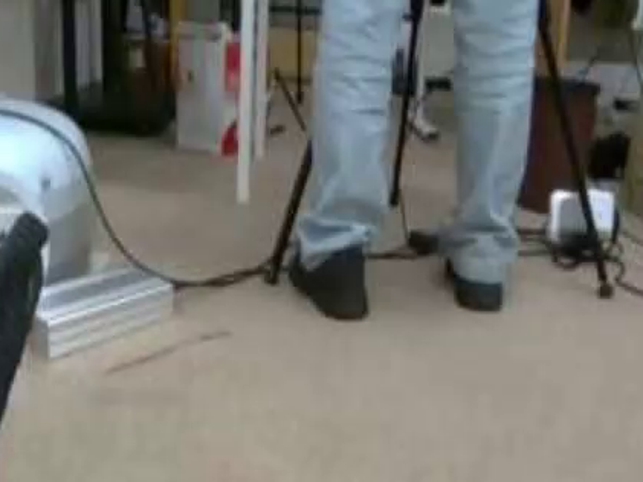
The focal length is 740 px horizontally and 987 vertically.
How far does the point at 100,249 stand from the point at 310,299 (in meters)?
0.448

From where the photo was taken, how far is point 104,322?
3.807ft

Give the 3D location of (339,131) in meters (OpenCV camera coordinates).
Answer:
(0.028, -0.135, 1.243)

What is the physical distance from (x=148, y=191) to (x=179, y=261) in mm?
488

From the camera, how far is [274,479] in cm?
87.2

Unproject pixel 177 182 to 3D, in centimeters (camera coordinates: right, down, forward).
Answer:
(-39.5, -11.8, 202.6)

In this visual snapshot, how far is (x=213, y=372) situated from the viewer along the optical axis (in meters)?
1.092

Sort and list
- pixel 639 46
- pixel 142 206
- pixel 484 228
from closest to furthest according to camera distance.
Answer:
pixel 484 228, pixel 142 206, pixel 639 46

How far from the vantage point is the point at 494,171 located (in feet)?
4.321

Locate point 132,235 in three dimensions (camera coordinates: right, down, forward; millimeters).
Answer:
(-417, -7, 1620)

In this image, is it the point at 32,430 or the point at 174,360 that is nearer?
the point at 32,430

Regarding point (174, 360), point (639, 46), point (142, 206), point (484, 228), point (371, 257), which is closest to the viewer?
point (174, 360)

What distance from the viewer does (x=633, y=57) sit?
2.750 metres

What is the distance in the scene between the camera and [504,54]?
50.71 inches

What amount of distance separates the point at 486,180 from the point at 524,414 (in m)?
0.383

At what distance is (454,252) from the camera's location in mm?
1397

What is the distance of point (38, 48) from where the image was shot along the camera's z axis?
2.453 meters

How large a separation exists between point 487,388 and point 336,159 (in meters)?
0.377

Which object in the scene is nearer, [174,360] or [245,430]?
[245,430]

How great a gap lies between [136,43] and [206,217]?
1.910m

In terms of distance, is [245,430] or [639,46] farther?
[639,46]

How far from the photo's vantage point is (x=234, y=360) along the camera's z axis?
1136 mm

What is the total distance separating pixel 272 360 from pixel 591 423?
469mm
